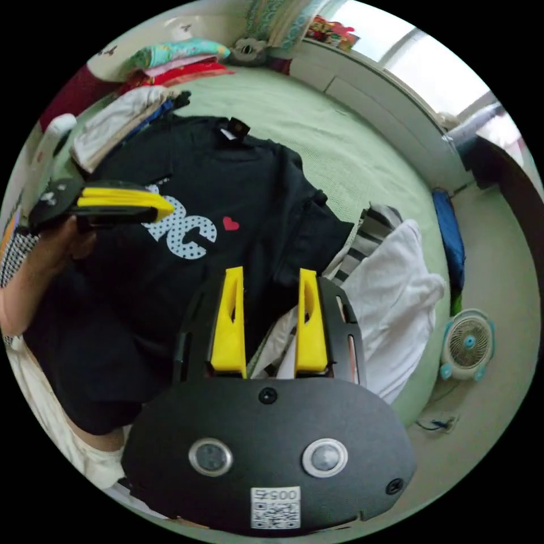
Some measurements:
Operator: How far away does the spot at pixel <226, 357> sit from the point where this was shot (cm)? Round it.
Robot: ~6 centimetres.
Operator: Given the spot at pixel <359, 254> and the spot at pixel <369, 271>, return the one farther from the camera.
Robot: The spot at pixel <359, 254>.
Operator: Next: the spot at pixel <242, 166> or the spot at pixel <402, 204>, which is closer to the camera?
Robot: The spot at pixel <242, 166>.
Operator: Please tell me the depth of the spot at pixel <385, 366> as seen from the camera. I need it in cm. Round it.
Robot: ~20 centimetres.
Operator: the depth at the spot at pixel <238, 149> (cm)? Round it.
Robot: ~31 centimetres.
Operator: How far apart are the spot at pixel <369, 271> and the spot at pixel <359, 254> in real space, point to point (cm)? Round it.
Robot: ~4 centimetres.
